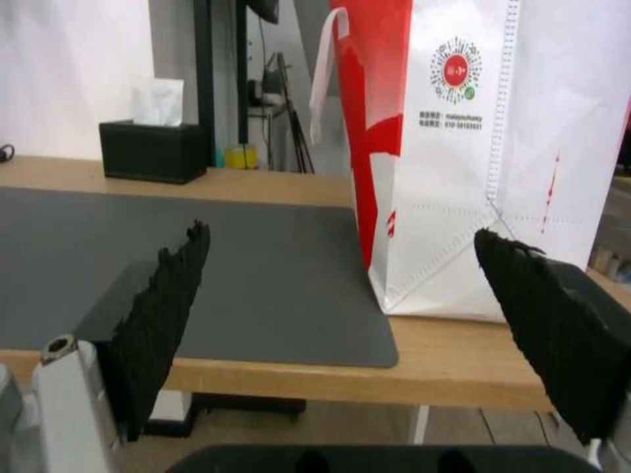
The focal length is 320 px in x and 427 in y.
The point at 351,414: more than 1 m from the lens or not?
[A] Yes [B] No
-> [A] Yes
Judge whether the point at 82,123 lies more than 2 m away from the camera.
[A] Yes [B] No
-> [B] No
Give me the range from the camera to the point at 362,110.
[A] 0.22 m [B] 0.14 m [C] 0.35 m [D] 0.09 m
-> [C] 0.35 m
